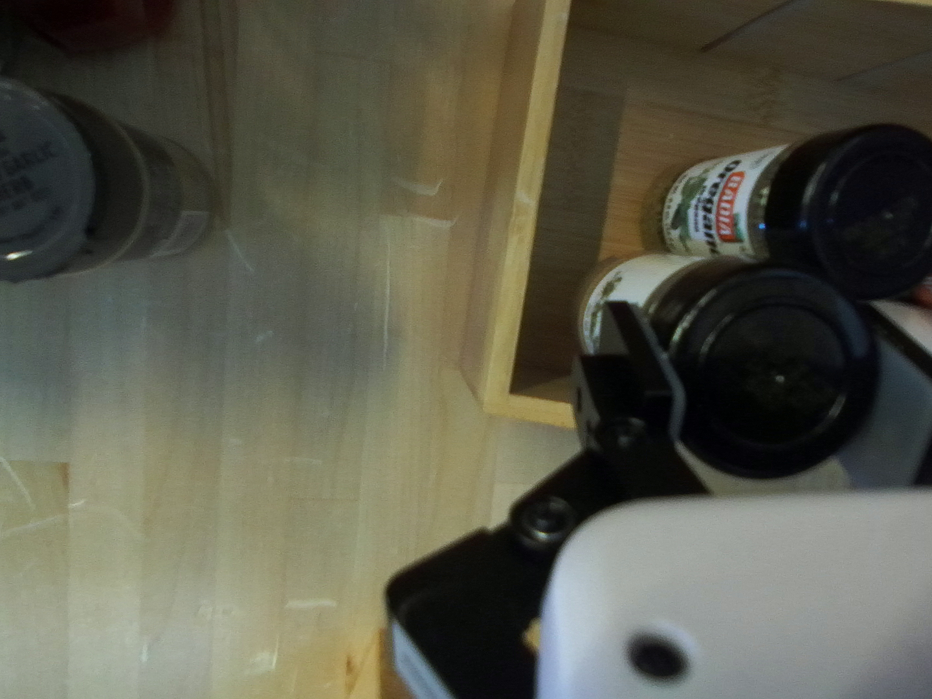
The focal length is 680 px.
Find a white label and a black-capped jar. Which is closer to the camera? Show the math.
White label: at (716, 197), depth ~ 21.6 cm
Black-capped jar: at (764, 333), depth ~ 13.4 cm
Compare the depths: 13.4 < 21.6
Closer: black-capped jar
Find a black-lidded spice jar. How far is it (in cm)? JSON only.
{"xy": [833, 204], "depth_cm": 17.0}
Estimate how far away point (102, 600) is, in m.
0.275
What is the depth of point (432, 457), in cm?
28.6
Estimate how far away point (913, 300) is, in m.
0.256
